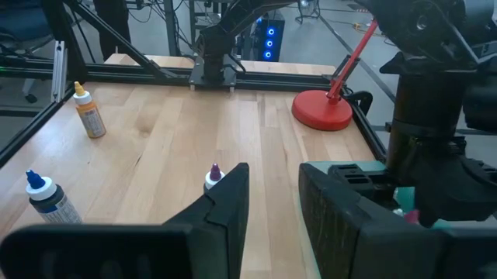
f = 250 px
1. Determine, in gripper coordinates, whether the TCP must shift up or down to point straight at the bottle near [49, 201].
down
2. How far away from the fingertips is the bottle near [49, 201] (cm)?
33.9 cm
